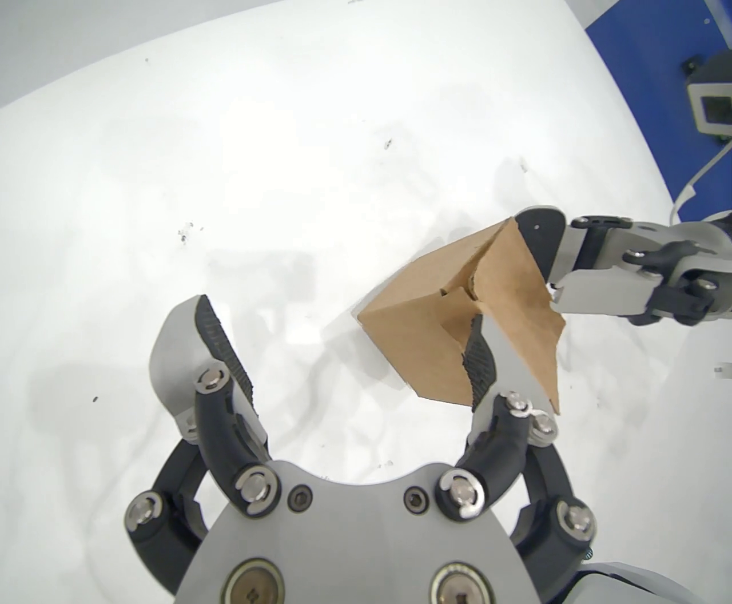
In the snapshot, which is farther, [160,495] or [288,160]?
[288,160]

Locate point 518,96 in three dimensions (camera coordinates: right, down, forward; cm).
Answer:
(18.4, -24.0, 29.2)

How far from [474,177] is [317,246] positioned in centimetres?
17.4

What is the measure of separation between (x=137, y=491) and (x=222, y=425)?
0.156 meters

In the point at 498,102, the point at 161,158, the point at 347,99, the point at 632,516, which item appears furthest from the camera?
the point at 632,516

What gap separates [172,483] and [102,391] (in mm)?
127

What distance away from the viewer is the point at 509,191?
275 mm

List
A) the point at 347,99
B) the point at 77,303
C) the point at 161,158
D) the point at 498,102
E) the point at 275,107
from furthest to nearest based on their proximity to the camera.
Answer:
the point at 498,102
the point at 347,99
the point at 275,107
the point at 161,158
the point at 77,303

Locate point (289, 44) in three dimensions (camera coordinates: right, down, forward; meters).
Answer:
(-0.055, -0.216, 0.211)

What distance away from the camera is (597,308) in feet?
0.486

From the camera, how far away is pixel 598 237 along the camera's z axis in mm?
167

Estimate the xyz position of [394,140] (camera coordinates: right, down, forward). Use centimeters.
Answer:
(3.4, -14.7, 23.5)

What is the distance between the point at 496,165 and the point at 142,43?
0.315m

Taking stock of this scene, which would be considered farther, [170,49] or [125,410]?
[170,49]

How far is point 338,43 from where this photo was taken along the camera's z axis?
8.86 inches

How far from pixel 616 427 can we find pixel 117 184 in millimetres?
538

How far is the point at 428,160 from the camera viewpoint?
245 millimetres

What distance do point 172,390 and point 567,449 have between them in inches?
14.41

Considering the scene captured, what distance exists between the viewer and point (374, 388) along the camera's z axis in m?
0.212

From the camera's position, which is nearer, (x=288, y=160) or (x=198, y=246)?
(x=198, y=246)

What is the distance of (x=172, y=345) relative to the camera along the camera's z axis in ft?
0.257

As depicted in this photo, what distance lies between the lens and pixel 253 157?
195mm

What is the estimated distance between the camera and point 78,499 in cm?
14.5
